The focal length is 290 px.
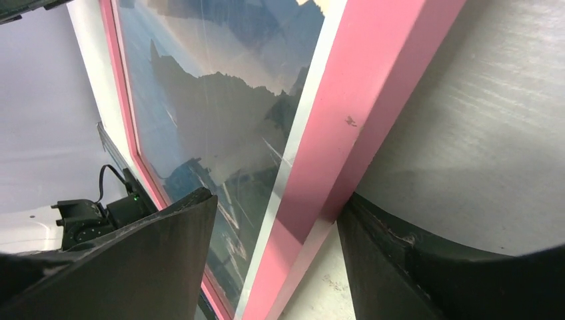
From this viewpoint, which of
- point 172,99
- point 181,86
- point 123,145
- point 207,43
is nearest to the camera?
point 207,43

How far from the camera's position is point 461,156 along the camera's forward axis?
0.101 m

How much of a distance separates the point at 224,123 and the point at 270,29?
0.264 ft

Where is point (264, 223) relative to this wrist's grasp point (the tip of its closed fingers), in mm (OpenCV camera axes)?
(-7, 24, 43)

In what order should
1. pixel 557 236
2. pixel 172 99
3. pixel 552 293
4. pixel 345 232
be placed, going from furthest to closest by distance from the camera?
pixel 172 99, pixel 345 232, pixel 557 236, pixel 552 293

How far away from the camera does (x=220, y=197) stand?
0.800 ft

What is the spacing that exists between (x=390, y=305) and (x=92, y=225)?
1.875 feet

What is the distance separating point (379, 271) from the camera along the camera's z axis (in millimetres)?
91

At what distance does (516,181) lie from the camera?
0.299 ft

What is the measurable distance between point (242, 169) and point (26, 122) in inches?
27.14

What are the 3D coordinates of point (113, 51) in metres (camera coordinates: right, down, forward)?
(-0.195, -0.126, 0.334)

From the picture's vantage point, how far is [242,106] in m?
0.172

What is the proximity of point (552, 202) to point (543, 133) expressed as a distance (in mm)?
22

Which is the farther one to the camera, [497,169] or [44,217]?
[44,217]

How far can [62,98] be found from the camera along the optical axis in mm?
647

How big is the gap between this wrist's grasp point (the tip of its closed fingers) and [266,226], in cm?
5.1

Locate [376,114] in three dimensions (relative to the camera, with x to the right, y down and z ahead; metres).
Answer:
(0.031, -0.014, 0.092)

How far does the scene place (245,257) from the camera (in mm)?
239

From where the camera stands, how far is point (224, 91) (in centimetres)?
18.3

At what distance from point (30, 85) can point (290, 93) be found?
0.712 meters

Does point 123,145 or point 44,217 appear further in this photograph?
point 123,145

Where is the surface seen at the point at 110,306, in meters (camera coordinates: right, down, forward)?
(-0.037, 0.032, 0.062)

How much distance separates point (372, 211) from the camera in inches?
4.29

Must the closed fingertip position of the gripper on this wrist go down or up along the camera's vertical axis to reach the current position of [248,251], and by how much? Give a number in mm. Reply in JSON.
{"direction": "down", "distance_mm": 55}

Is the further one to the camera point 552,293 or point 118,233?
point 118,233

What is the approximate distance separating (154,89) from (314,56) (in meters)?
0.225

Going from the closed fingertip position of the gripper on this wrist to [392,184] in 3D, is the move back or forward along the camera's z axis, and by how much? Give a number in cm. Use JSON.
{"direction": "back", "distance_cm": 2.2}
